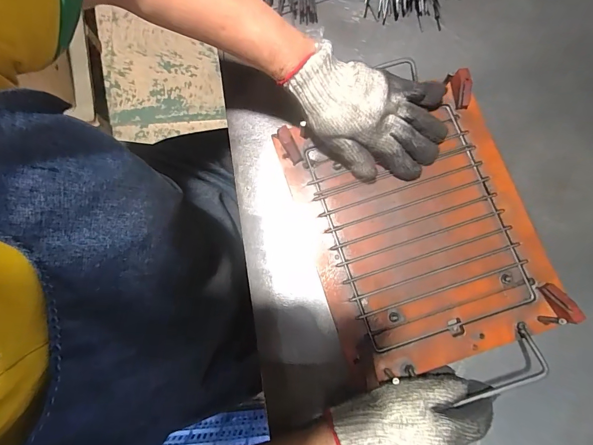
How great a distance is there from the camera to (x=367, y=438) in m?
0.32

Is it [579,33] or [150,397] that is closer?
[150,397]

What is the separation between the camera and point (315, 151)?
0.41 m

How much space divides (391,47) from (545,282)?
335 millimetres

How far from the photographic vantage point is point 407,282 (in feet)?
1.26

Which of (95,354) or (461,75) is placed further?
(461,75)

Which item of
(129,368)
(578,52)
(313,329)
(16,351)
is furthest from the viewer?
(578,52)

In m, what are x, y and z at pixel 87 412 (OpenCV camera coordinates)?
(-0.120, 0.109, 0.195)

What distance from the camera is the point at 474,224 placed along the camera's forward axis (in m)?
0.40

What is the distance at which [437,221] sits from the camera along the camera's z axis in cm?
39.6

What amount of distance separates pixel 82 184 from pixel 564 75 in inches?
22.39

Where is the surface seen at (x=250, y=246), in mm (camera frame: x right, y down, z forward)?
(-55, 28, 407)

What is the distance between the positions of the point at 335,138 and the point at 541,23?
0.36m

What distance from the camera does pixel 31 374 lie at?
17.0 cm

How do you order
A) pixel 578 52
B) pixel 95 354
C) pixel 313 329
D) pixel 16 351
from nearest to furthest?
pixel 16 351
pixel 95 354
pixel 313 329
pixel 578 52

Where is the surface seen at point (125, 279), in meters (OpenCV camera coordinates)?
(-0.113, 0.037, 0.225)

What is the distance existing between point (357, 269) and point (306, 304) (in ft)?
0.23

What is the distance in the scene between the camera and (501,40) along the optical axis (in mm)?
455

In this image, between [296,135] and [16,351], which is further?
[296,135]

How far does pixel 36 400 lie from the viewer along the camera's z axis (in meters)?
0.17

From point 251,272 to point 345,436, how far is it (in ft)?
0.62

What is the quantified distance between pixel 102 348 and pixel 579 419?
0.45 meters

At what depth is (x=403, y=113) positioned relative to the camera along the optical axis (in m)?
0.37
